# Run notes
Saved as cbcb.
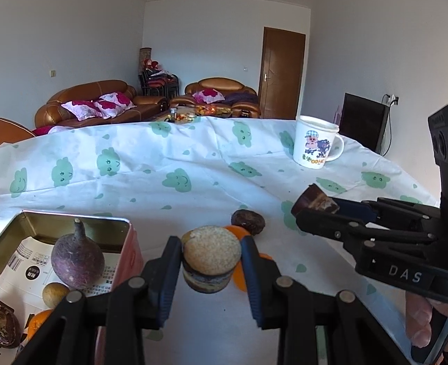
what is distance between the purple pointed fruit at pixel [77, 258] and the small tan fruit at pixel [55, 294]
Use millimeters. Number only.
40
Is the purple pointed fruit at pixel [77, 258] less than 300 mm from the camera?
yes
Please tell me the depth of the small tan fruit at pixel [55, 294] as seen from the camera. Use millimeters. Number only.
110
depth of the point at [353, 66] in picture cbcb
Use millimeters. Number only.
2074
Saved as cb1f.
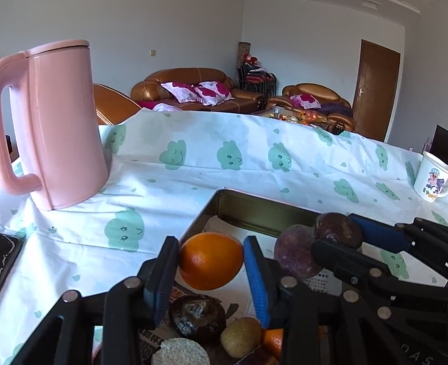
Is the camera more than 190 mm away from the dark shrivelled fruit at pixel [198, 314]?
no
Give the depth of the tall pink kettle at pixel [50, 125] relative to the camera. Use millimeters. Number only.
182
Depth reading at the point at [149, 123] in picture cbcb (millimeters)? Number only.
397
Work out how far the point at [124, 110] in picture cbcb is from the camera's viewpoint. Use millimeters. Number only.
2593
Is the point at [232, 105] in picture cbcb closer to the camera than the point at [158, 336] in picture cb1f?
no
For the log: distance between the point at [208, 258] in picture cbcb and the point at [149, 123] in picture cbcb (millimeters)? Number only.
358
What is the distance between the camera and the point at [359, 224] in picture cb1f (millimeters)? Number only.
134
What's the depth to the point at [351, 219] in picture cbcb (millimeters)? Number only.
125
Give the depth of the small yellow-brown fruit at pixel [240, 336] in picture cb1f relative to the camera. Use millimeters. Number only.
105
